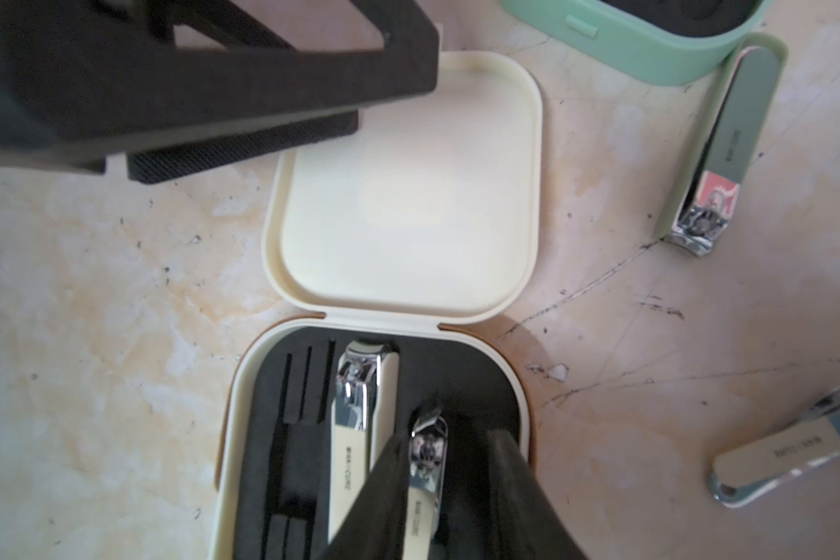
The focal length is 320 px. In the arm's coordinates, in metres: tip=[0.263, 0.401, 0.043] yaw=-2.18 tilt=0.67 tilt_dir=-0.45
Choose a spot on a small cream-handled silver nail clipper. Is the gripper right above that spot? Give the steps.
Small cream-handled silver nail clipper: pixel (424, 492)
Going straight down, the gripper lands at: (447, 450)
Offset right in the image ≈ -0.007 m
Offset up in the image ≈ -0.012 m
Image right, in the arm's axes = (cos(yaw), sin(yaw)) = (cos(-2.18), sin(-2.18)) = (-0.572, -0.820)
Image up, in the arm's axes = (-sin(yaw), cos(yaw)) = (0.820, -0.572)
Move = offset right × image right + offset up × image up = -0.007 × (-0.572, -0.820) + (-0.012) × (0.820, -0.572) = (-0.006, 0.013) m
Goal = tip + move = (0.263, 0.401) + (-0.006, 0.013) = (0.257, 0.414) m
Distance to move = √((-0.006)² + 0.013²) = 0.014 m
Lined up (within 0.02 m)? 0.014 < 0.02, so yes
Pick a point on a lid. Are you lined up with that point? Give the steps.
Lid: pixel (406, 198)
Going straight down, the gripper lands at: (447, 450)
Offset right in the image ≈ -0.019 m
Offset up in the image ≈ 0.090 m
Image right, in the arm's axes = (cos(yaw), sin(yaw)) = (cos(-2.18), sin(-2.18)) = (-0.572, -0.820)
Image up, in the arm's axes = (-sin(yaw), cos(yaw)) = (0.820, -0.572)
Move = offset right × image right + offset up × image up = -0.019 × (-0.572, -0.820) + 0.090 × (0.820, -0.572) = (0.085, -0.036) m
Goal = tip + move = (0.263, 0.401) + (0.085, -0.036) = (0.348, 0.365) m
Distance to move = √(0.085² + (-0.036)²) = 0.092 m
Lined up (within 0.02 m)? 0.092 ≥ 0.02, so no
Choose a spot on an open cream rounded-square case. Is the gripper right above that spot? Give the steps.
Open cream rounded-square case: pixel (238, 409)
Going straight down, the gripper lands at: (447, 450)
Offset right in the image ≈ -0.077 m
Offset up in the image ≈ 0.011 m
Image right, in the arm's axes = (cos(yaw), sin(yaw)) = (cos(-2.18), sin(-2.18)) = (-0.572, -0.820)
Image up, in the arm's axes = (-sin(yaw), cos(yaw)) = (0.820, -0.572)
Move = offset right × image right + offset up × image up = -0.077 × (-0.572, -0.820) + 0.011 × (0.820, -0.572) = (0.053, 0.057) m
Goal = tip + move = (0.263, 0.401) + (0.053, 0.057) = (0.316, 0.458) m
Distance to move = √(0.053² + 0.057²) = 0.078 m
Lined up (within 0.02 m)? 0.078 ≥ 0.02, so no
